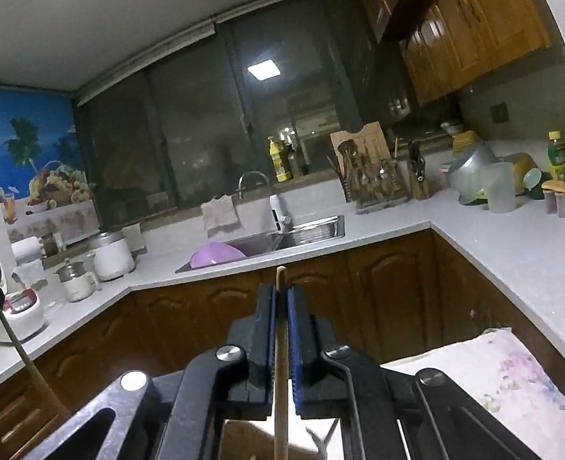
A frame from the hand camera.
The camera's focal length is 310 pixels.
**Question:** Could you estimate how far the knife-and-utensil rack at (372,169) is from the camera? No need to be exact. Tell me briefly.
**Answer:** Estimated at 5 feet.

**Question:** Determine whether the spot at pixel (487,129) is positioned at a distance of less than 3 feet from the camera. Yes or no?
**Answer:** No.

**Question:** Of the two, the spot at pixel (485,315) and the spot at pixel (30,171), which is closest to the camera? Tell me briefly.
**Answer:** The spot at pixel (485,315) is closest.

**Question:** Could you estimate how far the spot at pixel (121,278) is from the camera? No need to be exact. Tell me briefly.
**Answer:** Roughly 5 feet.

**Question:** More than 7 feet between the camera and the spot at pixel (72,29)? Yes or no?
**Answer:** No.

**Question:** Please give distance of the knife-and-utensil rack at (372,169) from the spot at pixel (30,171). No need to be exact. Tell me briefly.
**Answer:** Best guess: 7 feet.

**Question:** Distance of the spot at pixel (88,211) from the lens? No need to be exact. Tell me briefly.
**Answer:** Maybe 7 feet.

